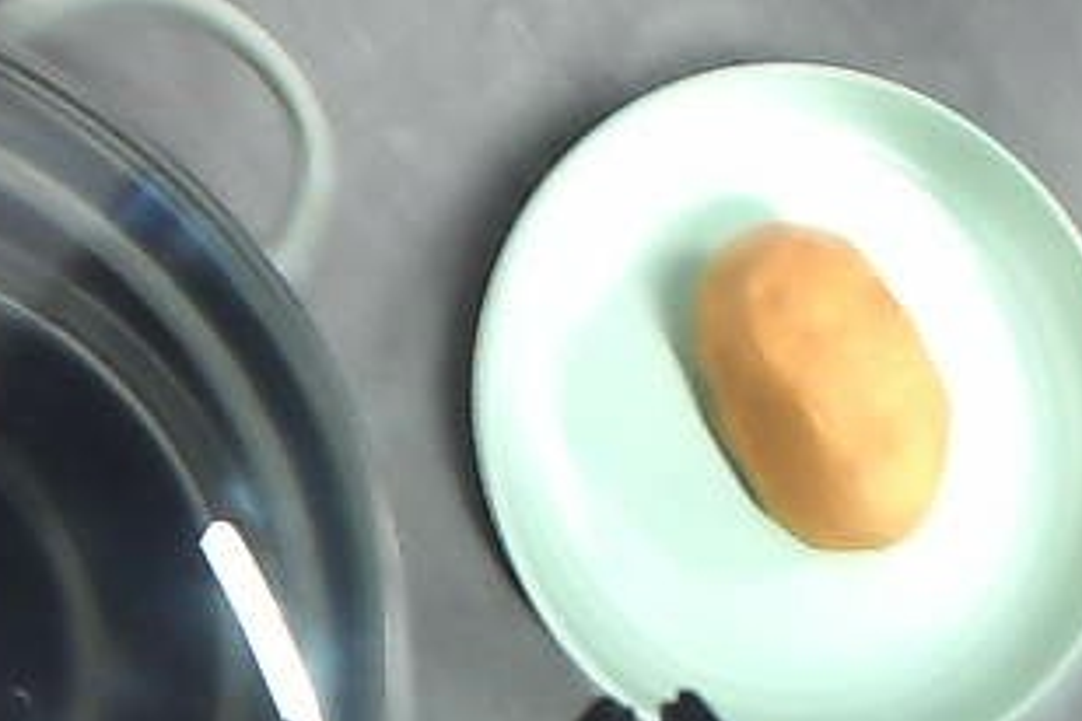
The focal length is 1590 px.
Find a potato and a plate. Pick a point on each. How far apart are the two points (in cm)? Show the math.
Potato: at (828, 404), depth: about 41.9 cm
Plate: at (859, 666), depth: about 46.2 cm
Gap across the image: about 7.9 cm
Depth gap = 46.2 - 41.9 = 4.3 cm
Total distance = sqrt(gap across the image^2 + depth gap^2) = sqrt(7.9^2 + 4.3^2) = 9.0 cm
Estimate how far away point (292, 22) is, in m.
0.45
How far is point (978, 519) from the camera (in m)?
0.48
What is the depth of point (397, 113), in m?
0.46
